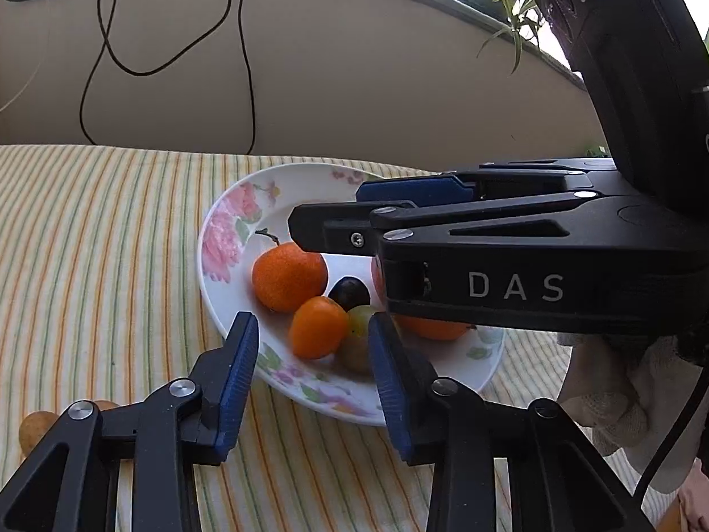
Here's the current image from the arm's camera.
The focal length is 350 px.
**Question:** Is the width of the small orange fruit at pixel [318, 329] larger than 2 in?
**Answer:** No.

**Question:** Picture-wise, is the small orange fruit at pixel [318, 329] up or down from the floral white plate at pixel [258, 201]?
**Answer:** down

